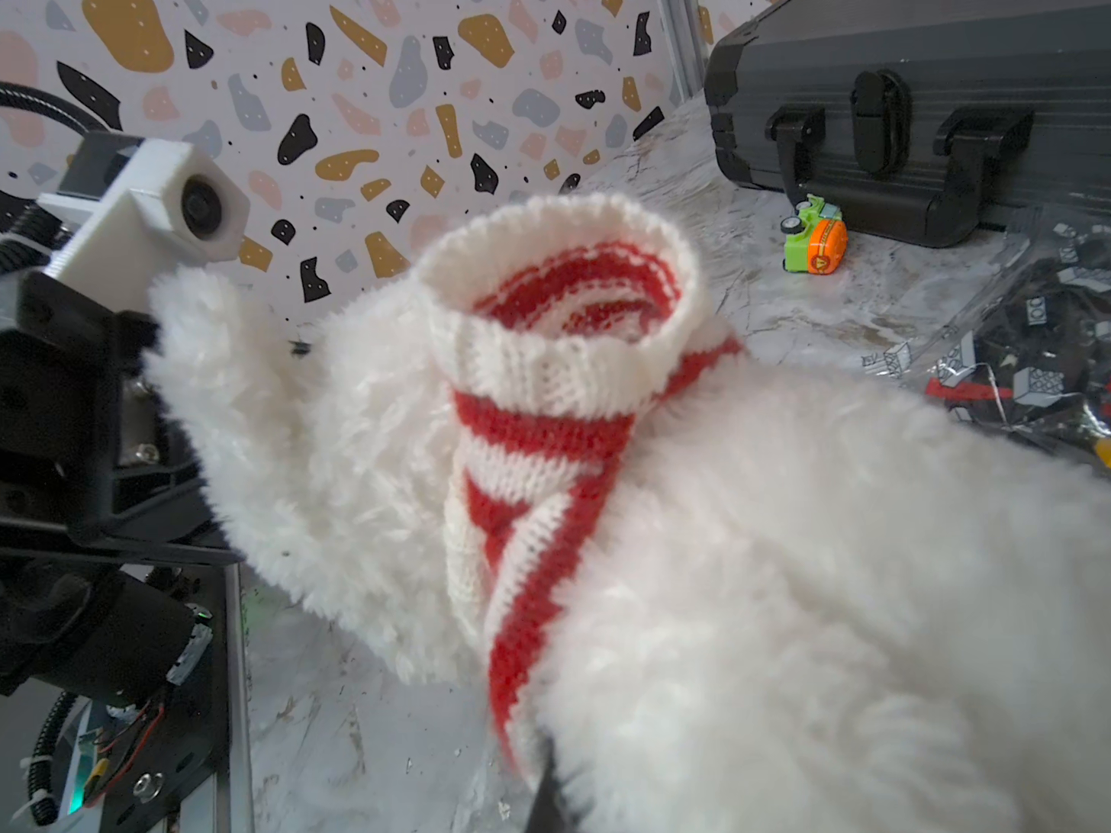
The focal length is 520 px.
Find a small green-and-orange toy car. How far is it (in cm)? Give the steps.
Position in the image: (816, 241)
Opposite edges: (815, 195), (815, 274)
Size in pixels = 274 - 195 = 79 px
True size: about 5.1 cm
Distance = focal length * true size / size in pixels = 520 * 5.1 / 79 = 33.6 cm
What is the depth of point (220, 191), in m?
0.20
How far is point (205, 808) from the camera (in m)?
0.27
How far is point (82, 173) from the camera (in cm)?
18.4
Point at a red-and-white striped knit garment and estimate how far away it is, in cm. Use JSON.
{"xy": [546, 413], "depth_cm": 6.6}
